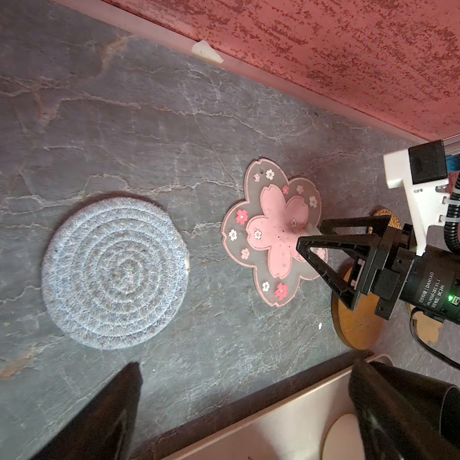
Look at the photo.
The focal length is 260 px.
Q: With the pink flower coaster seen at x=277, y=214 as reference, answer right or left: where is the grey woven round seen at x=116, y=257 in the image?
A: left
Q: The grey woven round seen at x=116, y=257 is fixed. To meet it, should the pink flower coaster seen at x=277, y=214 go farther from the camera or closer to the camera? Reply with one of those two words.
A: closer
